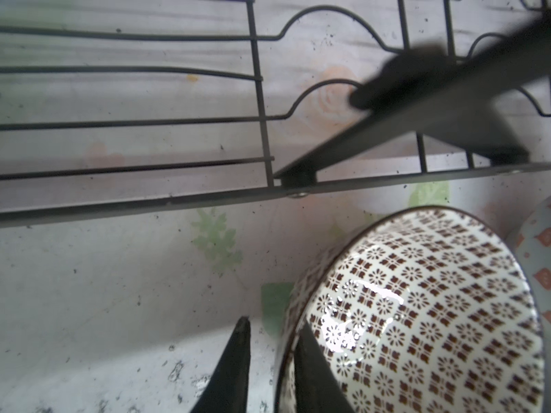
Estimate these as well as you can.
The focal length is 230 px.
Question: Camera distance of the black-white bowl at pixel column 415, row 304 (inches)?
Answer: 4.9 in from the camera.

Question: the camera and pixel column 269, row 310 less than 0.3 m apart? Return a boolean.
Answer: true

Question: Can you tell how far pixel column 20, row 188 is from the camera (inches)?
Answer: I'd say 4.0 in.

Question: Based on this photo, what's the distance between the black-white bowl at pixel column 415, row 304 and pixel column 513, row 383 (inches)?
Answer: They're about 1.6 in apart.

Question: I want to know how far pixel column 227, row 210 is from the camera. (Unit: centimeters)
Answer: It's roughly 12.6 cm from the lens.

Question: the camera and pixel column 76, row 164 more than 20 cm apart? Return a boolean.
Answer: false

